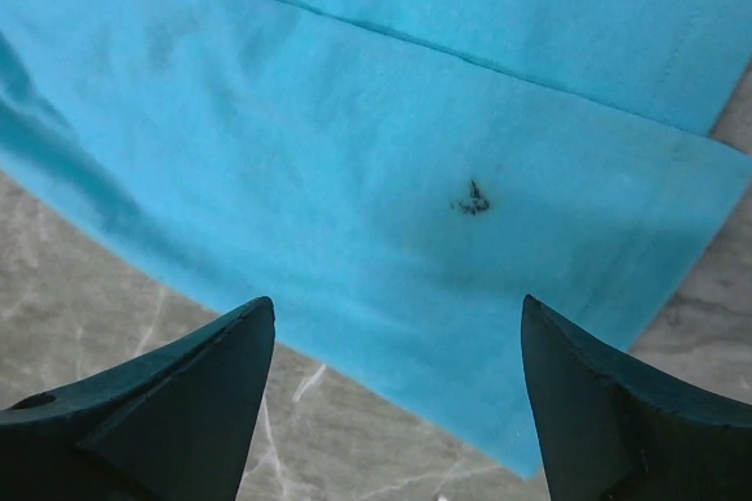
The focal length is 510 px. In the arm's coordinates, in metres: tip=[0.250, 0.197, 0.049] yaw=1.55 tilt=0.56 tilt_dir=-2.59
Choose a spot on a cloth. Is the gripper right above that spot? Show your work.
Cloth: pixel (251, 143)
Spot straight below the gripper: (435, 257)
Error right in the picture ≈ -0.072 m
Error up in the picture ≈ 0.037 m
Picture right, in the arm's axes = (cos(yaw), sin(yaw)) = (cos(1.55), sin(1.55)) = (0.021, 1.000)
Picture up, in the arm's axes = (-sin(yaw), cos(yaw)) = (-1.000, 0.021)
Move = error right · picture right + error up · picture up = -0.072 · (0.021, 1.000) + 0.037 · (-1.000, 0.021) = (-0.039, -0.071) m
Target = tip + move = (0.250, 0.197) + (-0.039, -0.071) = (0.211, 0.126) m
Distance to move = √((-0.039)² + (-0.071)²) = 0.081 m
Lined up (within 0.02 m)? 0.081 ≥ 0.02, so no
